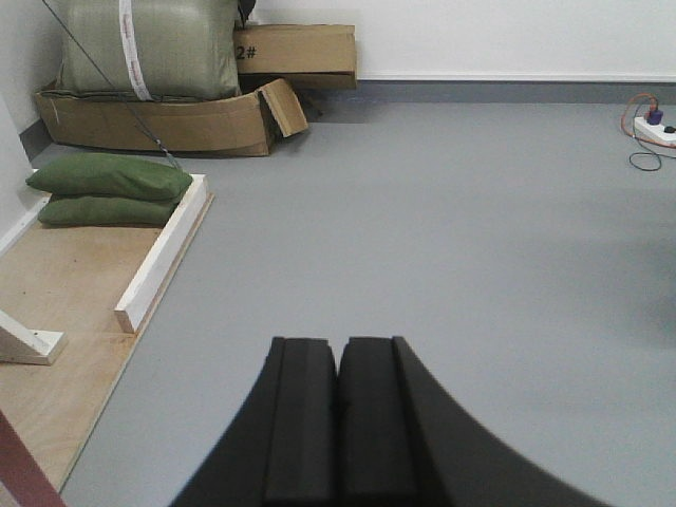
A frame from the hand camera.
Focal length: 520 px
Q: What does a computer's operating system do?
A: It manages the computer's hardware and lets other programs run.
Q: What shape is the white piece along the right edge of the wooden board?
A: It is a long, straight rectangular bar.
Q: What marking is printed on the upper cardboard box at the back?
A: 2#
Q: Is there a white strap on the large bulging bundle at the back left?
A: Yes, a white strap runs down the front of the bundle.
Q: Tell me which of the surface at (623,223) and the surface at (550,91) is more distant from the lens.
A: The surface at (550,91) is farther.
